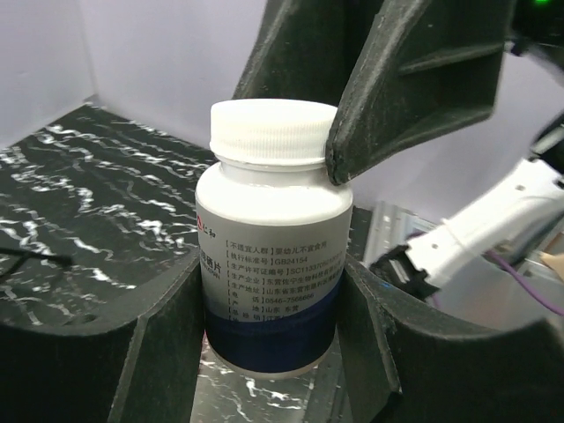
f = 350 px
- Which of pixel [336, 210] and pixel [492, 150] is at the front, depth-wise?
- Pixel [336, 210] and pixel [492, 150] differ in depth, and the closer of them is pixel [336, 210].
- distance camera pixel [478, 252]
- The photo places pixel [478, 252] at a depth of 43.9 cm.
- So how far away from us is pixel [108, 181] in this picture?
- The distance between the lens and pixel [108, 181] is 67.8 cm.
- Depth estimate for pixel [174, 318], please.
- The camera depth at pixel [174, 318] is 9.4 cm.
- Say the depth of pixel [165, 288].
- Pixel [165, 288] appears at a camera distance of 9.6 cm.
